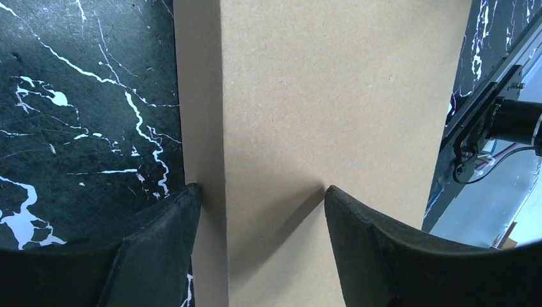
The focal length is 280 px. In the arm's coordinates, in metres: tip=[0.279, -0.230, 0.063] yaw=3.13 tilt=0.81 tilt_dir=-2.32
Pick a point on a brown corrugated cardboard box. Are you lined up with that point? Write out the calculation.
Brown corrugated cardboard box: at (317, 78)
Going straight down, the gripper lands at: (261, 189)
Gap right in the picture: about 0.018 m
Gap up in the picture: about 0.058 m
Picture right, in the arm's axes = (cos(yaw), sin(yaw)) = (cos(3.13), sin(3.13)) = (-1.000, 0.012)
Picture up, in the arm's axes = (-sin(yaw), cos(yaw)) = (-0.012, -1.000)
Move = gap right * picture right + gap up * picture up = 0.018 * (-1.000, 0.012) + 0.058 * (-0.012, -1.000) = (-0.019, -0.058) m
New position = tip + move = (0.279, -0.230) + (-0.019, -0.058) = (0.260, -0.288) m
Length of the move = sqrt((-0.019)^2 + (-0.058)^2) = 0.061 m
Lined up (within 0.02 m)? 0.061 >= 0.02, so no
